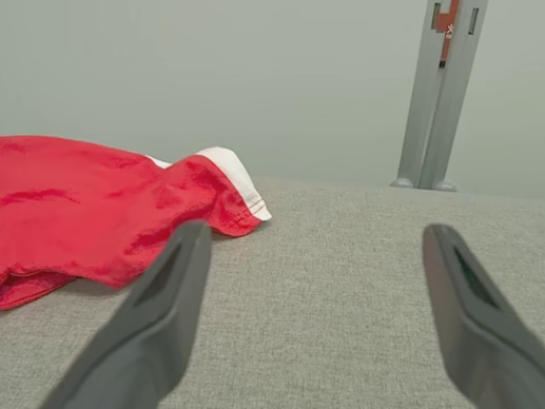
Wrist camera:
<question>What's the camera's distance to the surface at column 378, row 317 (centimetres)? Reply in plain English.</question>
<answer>Its depth is about 30.2 centimetres.</answer>
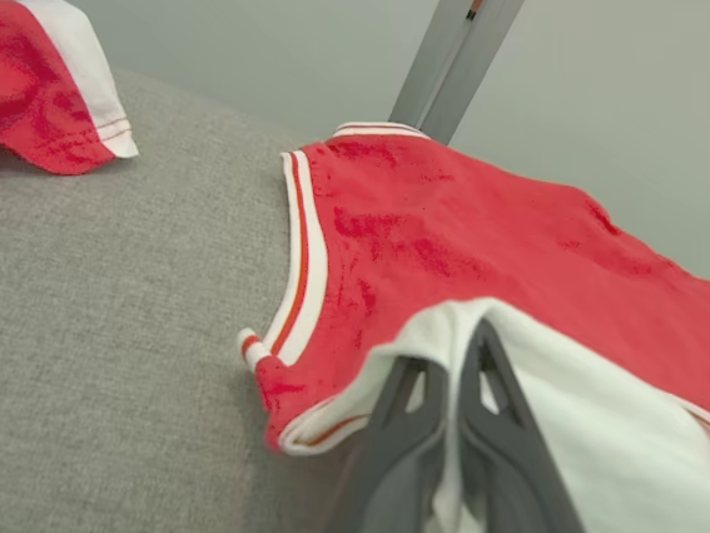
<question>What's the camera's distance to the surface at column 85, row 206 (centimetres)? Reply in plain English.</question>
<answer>Its depth is about 25.0 centimetres.</answer>
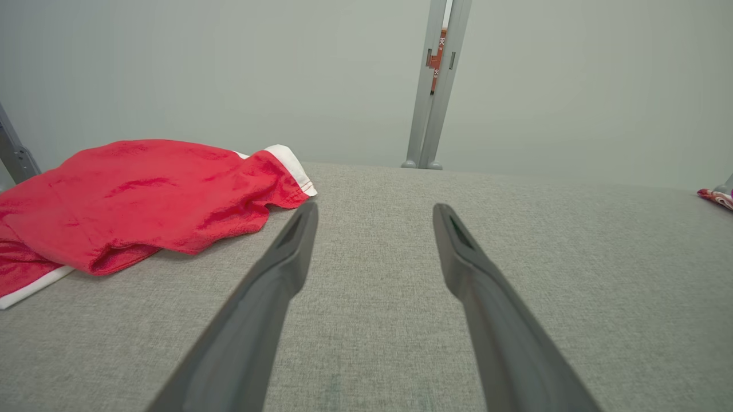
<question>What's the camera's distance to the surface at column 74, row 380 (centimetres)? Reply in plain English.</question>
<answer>Its depth is about 14.6 centimetres.</answer>
